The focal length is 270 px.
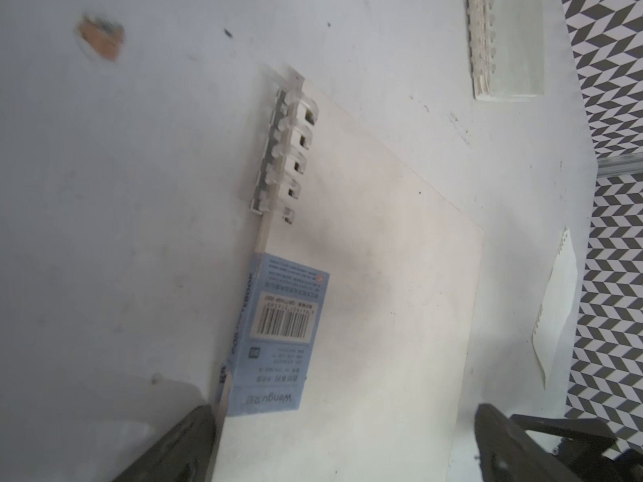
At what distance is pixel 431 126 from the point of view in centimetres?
18.0

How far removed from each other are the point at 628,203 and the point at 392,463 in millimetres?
836

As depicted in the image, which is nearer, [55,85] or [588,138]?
[55,85]

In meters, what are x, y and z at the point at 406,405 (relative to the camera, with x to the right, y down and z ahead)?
(0.053, 0.096, 0.163)

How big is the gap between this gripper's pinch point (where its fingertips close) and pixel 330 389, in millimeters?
33

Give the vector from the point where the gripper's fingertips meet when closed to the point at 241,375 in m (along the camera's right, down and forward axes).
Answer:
(-0.029, -0.009, 0.002)

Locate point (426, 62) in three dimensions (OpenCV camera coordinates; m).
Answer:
(0.067, -0.106, 0.176)

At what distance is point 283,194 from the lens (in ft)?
0.34

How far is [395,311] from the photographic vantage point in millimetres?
153

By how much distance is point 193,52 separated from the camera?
3.62 inches

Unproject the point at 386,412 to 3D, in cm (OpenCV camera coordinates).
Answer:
(3.7, 9.2, 15.0)

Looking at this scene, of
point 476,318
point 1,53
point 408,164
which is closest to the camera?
point 1,53

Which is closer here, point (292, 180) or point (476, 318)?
point (292, 180)

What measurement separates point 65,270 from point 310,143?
0.09 m

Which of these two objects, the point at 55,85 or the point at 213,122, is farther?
the point at 213,122

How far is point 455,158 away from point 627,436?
30.03 inches

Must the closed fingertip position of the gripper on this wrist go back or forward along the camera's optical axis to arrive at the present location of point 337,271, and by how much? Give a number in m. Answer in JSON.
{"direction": "forward", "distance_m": 0.032}

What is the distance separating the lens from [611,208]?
63.8 cm

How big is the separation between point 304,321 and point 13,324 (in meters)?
0.09

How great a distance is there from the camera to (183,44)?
9.0 cm

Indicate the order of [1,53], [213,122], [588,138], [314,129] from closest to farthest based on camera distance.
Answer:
[1,53] → [213,122] → [314,129] → [588,138]

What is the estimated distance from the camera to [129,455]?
0.08 meters

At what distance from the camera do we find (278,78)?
0.11 m

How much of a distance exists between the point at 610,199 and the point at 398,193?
81.1 centimetres

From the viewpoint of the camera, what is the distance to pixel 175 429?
0.07 m

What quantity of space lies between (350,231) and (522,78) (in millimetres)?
257

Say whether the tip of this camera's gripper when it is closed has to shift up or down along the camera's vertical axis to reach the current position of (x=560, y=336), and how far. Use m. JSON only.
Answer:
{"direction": "down", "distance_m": 0.103}
